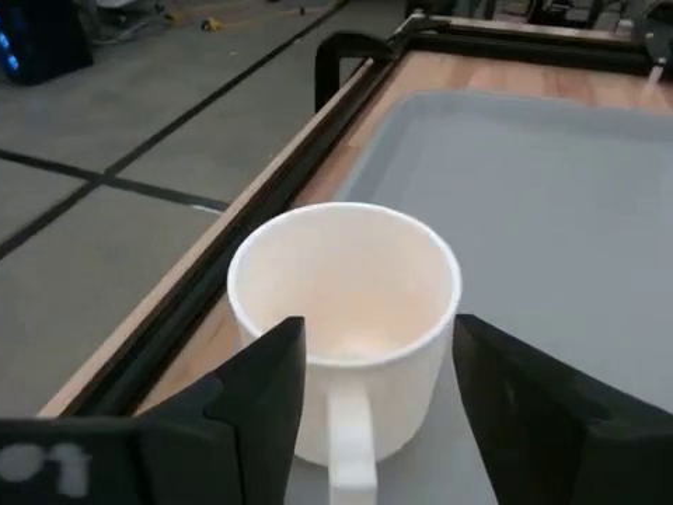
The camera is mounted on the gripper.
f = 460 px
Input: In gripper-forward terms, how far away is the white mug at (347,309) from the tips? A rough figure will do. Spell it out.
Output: eleven centimetres
